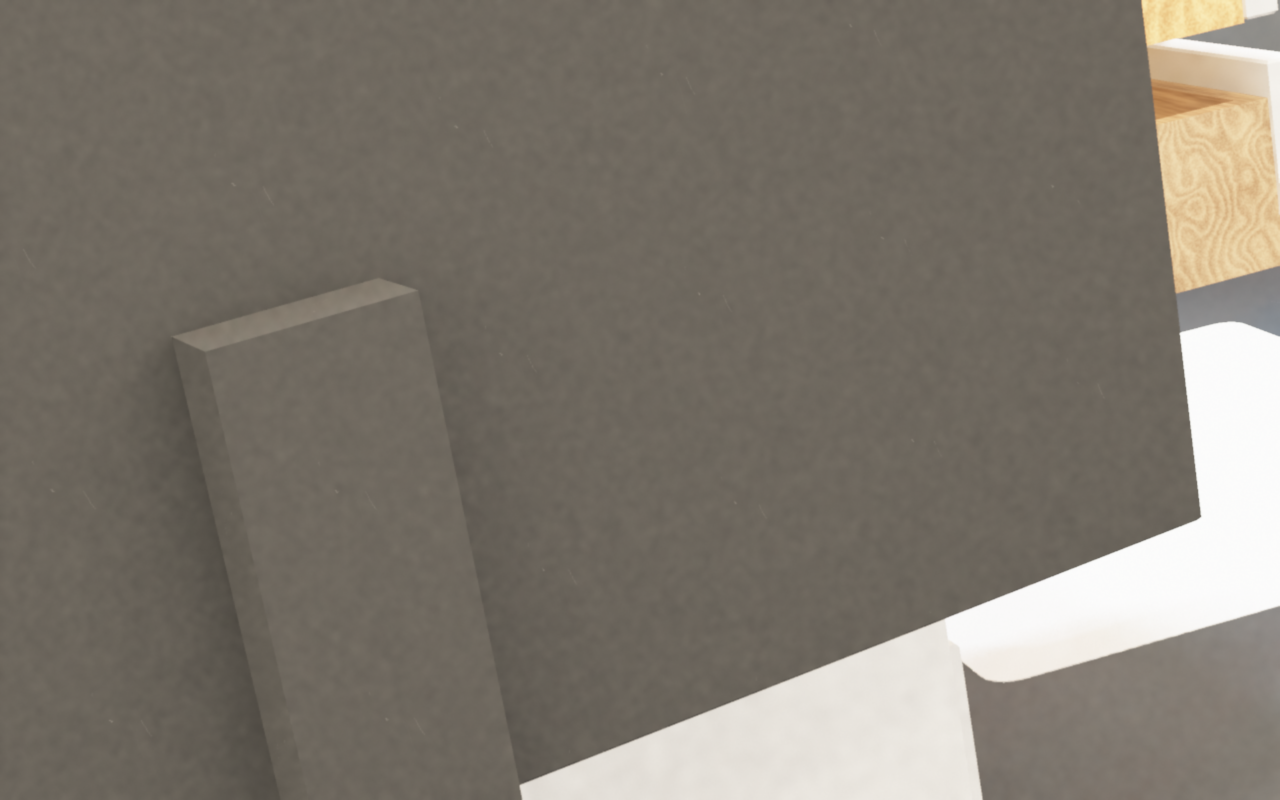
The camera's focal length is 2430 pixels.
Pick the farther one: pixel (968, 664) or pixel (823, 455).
Pixel (968, 664) is further.
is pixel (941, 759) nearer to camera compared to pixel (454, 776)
No
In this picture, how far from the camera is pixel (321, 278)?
Roughly 60.3 cm.
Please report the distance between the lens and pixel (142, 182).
Its depth is about 57.7 cm.
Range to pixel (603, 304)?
It's about 64.2 cm away.
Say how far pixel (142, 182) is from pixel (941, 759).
Approximately 36.4 cm.
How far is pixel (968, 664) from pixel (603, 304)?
Estimated: 42.4 cm.
